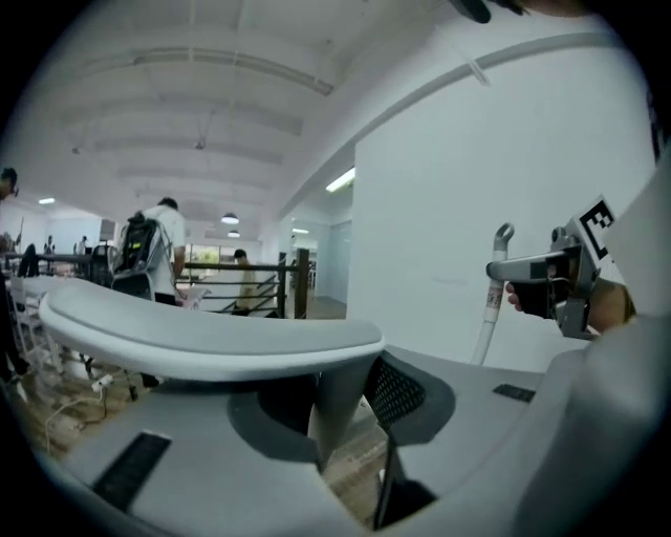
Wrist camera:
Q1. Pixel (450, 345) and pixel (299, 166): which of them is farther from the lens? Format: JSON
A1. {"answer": "pixel (299, 166)"}

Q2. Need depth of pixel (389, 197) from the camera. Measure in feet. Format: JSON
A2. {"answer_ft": 2.8}

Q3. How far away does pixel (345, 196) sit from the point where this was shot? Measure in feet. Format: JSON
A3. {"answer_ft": 12.9}

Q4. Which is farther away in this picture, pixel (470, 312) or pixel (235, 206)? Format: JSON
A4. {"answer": "pixel (235, 206)"}

